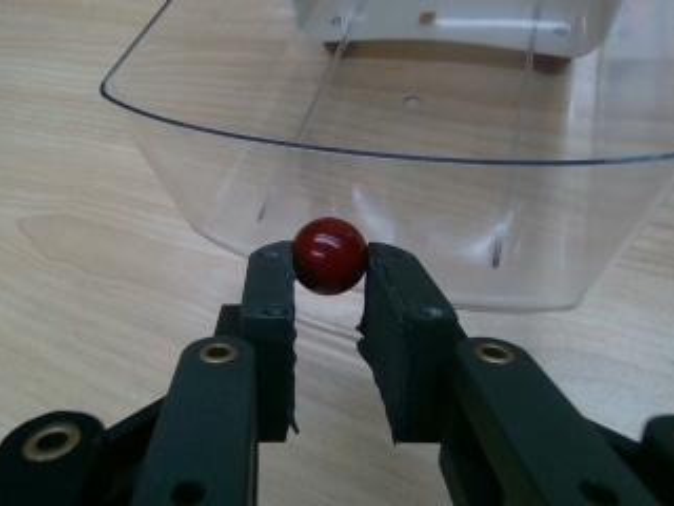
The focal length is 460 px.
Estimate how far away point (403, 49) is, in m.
0.220
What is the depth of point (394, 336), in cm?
8.0
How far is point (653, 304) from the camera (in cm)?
13.9
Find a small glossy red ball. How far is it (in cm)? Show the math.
Position in the image: (327, 254)
Edges: (329, 218), (329, 294)
Size in pixels = 294 - 218 = 76 px
True size ≈ 1.8 cm
Depth = focal length · true size / size in pixels = 460 · 1.8 / 76 = 10.9 cm
